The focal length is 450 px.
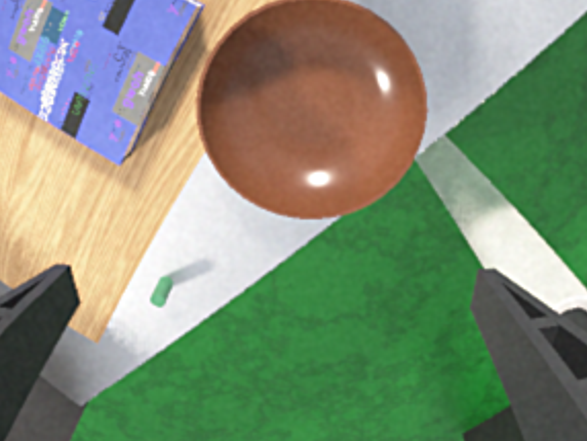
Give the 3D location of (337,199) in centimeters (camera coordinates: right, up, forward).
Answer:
(3.4, 1.6, 34.9)

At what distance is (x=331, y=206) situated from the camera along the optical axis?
347 millimetres

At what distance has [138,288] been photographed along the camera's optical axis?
435 millimetres

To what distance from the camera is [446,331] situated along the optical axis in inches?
54.54

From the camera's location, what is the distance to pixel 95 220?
401 millimetres

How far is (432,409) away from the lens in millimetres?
1575

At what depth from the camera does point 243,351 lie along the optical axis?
1.440 metres

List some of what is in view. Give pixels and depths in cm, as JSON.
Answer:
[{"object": "bowl", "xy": [310, 107], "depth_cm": 34.2}, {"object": "book", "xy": [68, 31], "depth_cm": 29.5}, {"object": "cap", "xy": [161, 292], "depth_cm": 40.4}]

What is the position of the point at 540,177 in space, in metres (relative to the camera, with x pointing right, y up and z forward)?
(0.699, 0.106, 1.130)

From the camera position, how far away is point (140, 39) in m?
0.298

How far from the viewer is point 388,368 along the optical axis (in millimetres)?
1464
